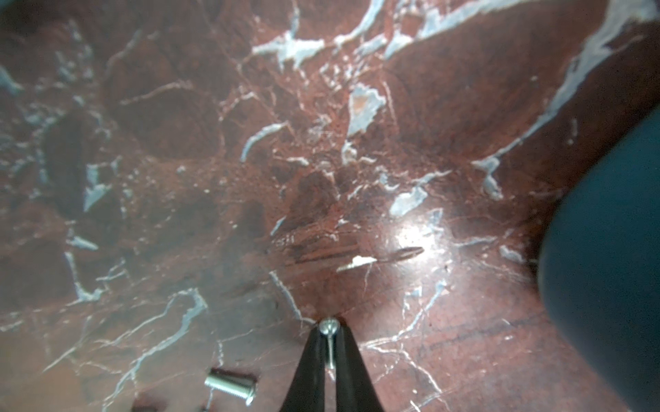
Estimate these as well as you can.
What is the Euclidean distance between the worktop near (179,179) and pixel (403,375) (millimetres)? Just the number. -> 117
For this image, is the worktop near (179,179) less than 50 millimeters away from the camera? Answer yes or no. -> no
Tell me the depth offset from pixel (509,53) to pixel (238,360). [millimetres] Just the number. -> 37
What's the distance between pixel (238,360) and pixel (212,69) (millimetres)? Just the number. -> 106
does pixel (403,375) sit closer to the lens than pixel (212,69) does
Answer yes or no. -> no
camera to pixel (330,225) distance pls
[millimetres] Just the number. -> 81
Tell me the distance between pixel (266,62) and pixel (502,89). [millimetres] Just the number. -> 69
